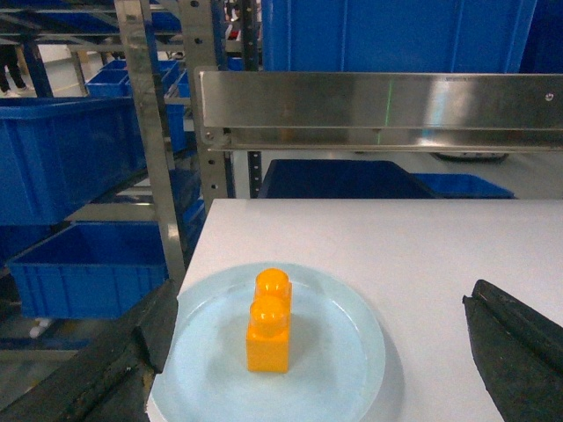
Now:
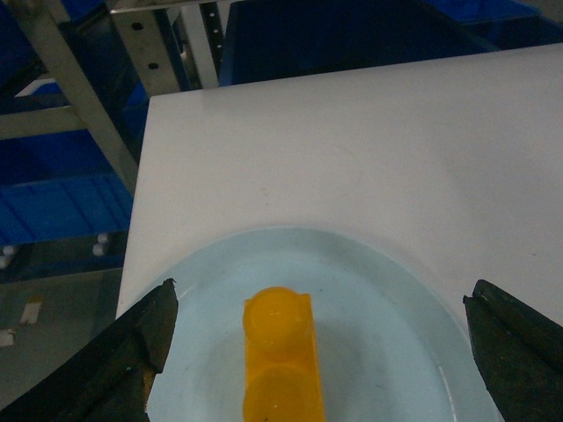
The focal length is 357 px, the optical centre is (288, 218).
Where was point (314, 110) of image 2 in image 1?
[315, 217]
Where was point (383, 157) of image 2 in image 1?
[353, 245]
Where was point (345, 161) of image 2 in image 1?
[329, 244]
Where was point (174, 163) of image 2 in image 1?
[222, 233]
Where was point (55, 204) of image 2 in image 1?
[101, 285]
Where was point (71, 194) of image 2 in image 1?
[116, 278]
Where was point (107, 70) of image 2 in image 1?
[182, 186]
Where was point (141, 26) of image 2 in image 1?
[213, 162]
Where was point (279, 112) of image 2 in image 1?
[292, 216]
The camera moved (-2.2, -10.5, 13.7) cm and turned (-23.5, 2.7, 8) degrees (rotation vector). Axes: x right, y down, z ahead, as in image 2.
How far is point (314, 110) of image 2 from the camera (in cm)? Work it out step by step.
In image 1: (315, 217)
Lens distortion: small
Without the rotation = (315, 217) rotated by (23.5, -2.7, -8) degrees = (288, 59)
Disparity in y = 59 - 110 = -51 px
Pixels from centre = 59 - 218 = -159 px
Depth = (focal length × move down - pixels from centre × move ahead) / disparity = (357 × (-10.5) - (-159) × 13.7) / (-51) = (-3748.5 - (-2178.3)) / (-51) = -1570.2 / (-51) = 30.8 cm
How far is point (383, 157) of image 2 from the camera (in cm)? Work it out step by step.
In image 1: (353, 245)
Lens distortion: small
Without the rotation = (353, 245) rotated by (23.5, -2.7, -8) degrees = (332, 86)
Disparity in y = 86 - 157 = -71 px
Pixels from centre = 86 - 218 = -132 px
Depth = (focal length × move down - pixels from centre × move ahead) / disparity = (357 × (-10.5) - (-132) × 13.7) / (-71) = (-3748.5 - (-1808.4)) / (-71) = -1940.1 / (-71) = 27.3 cm
